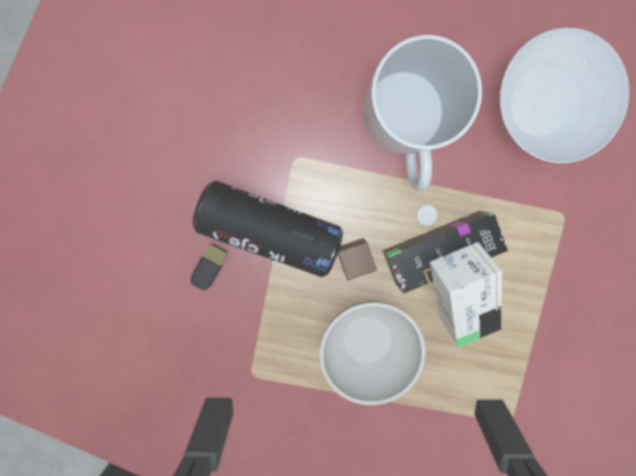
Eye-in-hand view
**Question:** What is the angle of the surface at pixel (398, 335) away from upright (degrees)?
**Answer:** 47

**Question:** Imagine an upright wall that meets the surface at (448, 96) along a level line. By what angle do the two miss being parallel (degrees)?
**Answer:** 4

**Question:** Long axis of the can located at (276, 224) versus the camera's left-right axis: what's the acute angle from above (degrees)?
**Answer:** 20

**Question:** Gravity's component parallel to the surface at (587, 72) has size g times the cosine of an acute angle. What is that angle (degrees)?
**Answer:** 39

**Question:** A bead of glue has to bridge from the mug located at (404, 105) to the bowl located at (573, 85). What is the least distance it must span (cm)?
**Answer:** 3.4

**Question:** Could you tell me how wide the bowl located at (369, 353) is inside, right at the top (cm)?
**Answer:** 9.5

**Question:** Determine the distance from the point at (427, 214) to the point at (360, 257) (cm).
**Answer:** 8.8

